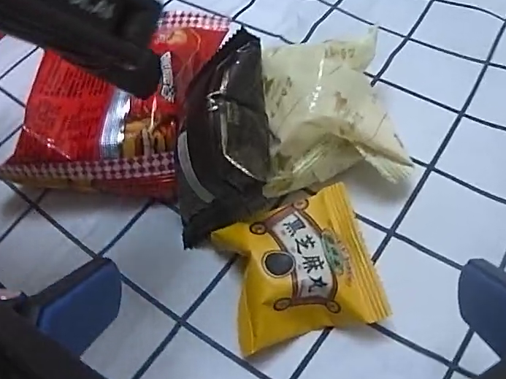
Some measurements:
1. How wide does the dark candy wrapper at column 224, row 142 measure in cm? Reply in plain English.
Width-wise, the dark candy wrapper at column 224, row 142 comes in at 3.4 centimetres.
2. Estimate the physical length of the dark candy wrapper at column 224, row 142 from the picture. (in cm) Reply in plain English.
The actual length of the dark candy wrapper at column 224, row 142 is close to 7.1 centimetres.
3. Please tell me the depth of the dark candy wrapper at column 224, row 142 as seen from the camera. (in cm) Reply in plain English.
Along the camera's viewing axis, the dark candy wrapper at column 224, row 142 is 19.0 centimetres out.
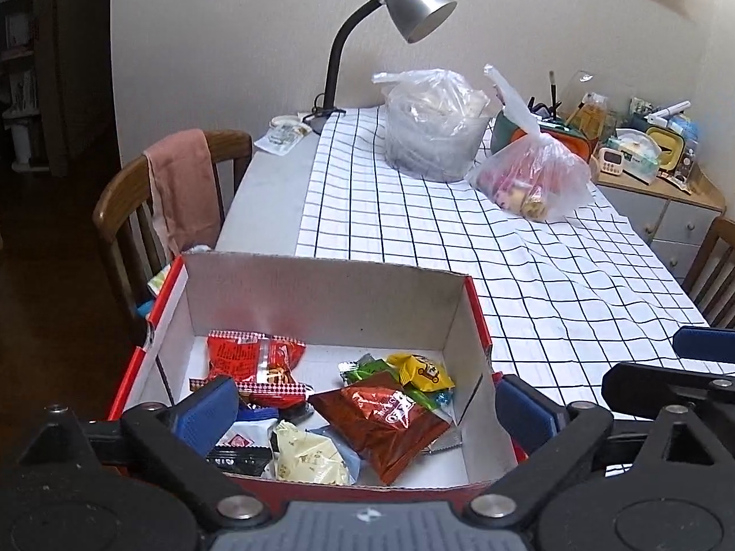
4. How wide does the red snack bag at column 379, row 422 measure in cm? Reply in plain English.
Width-wise, the red snack bag at column 379, row 422 comes in at 7.6 centimetres.
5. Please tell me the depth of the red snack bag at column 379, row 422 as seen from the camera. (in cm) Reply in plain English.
Along the camera's viewing axis, the red snack bag at column 379, row 422 is 31.3 centimetres out.
